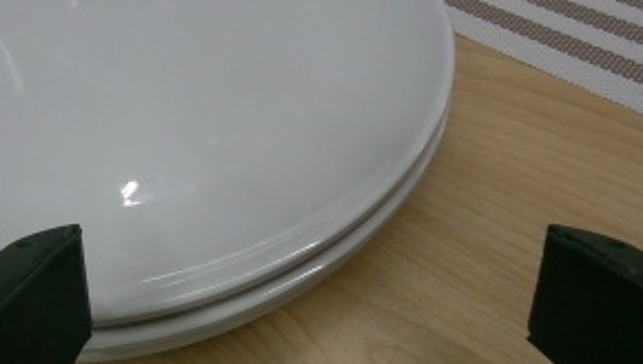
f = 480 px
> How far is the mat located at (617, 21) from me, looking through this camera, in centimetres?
~21.1 cm
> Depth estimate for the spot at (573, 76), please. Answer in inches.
~7.4 in
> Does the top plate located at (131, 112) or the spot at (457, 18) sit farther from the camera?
the spot at (457, 18)
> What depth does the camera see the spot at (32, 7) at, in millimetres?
~190 mm
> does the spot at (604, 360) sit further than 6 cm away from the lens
yes
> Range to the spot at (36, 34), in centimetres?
~18.4 cm
